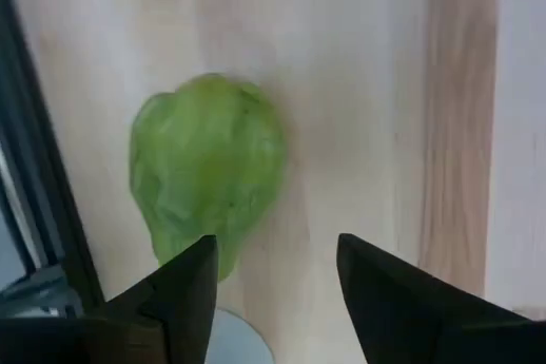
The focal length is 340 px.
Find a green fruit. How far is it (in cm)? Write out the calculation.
Position in the image: (208, 171)
Edges: (130, 153), (277, 192)
Size in pixels = √((277 − 130)² + (192 − 153)²) = 152 px
Real size ≈ 6.3 cm
Depth = focal length × real size ÷ size in pixels = 340 × 6.3 ÷ 152 = 14.1 cm
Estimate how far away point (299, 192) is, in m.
0.181
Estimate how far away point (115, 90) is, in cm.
18.2
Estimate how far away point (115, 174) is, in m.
0.198
